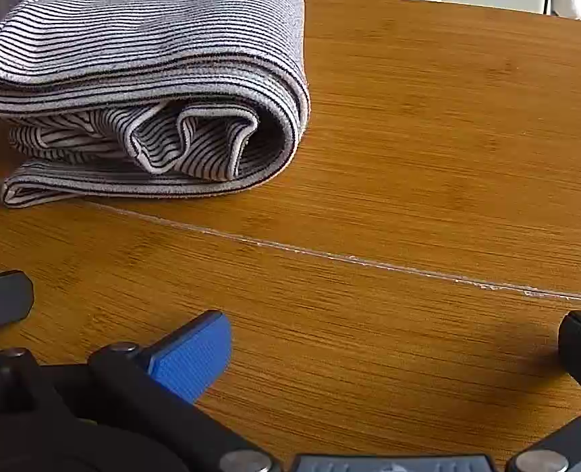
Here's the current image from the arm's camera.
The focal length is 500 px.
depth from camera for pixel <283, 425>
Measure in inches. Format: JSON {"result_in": 5.4}
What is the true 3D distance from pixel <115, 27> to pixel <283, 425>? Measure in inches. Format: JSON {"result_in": 7.0}
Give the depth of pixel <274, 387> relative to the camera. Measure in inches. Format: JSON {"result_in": 5.8}
